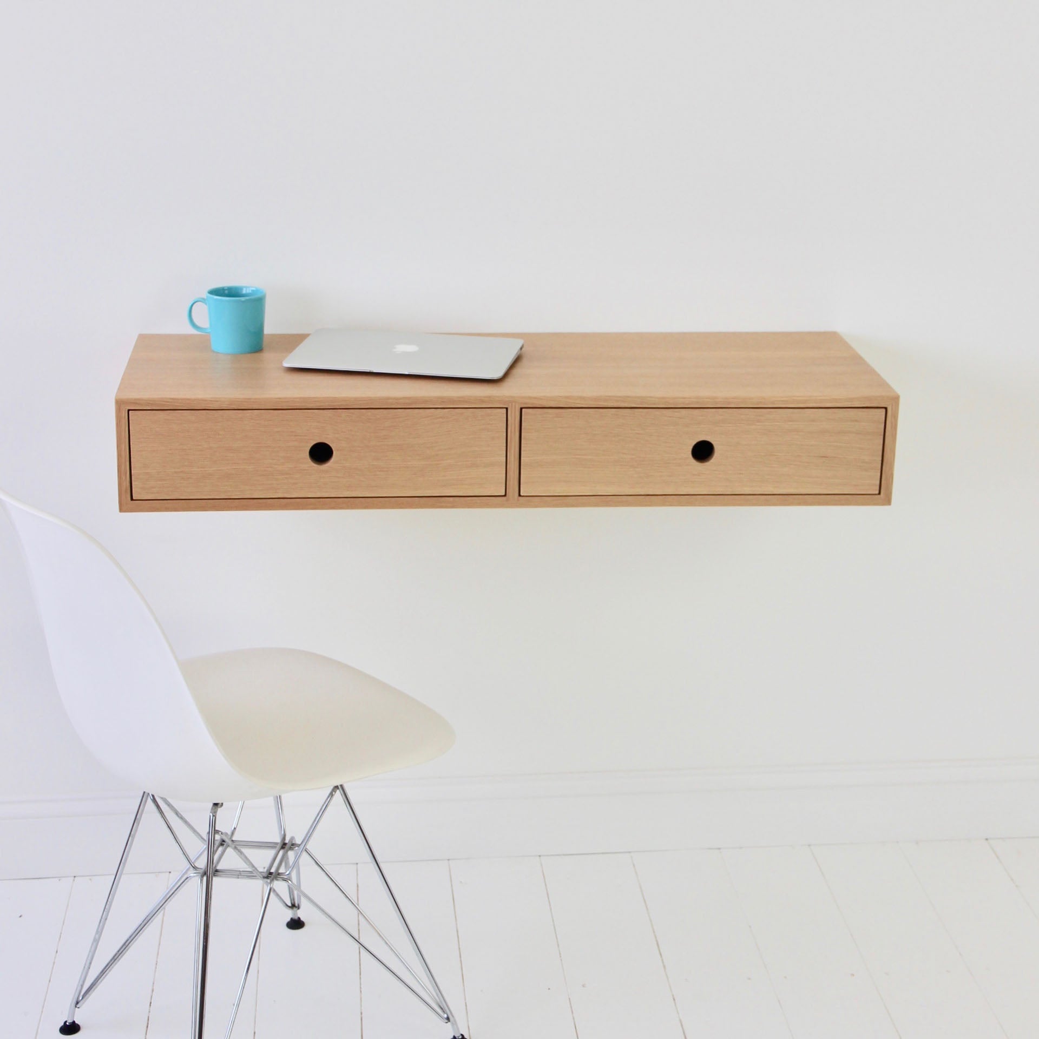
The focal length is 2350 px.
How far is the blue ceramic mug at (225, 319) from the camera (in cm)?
319.3
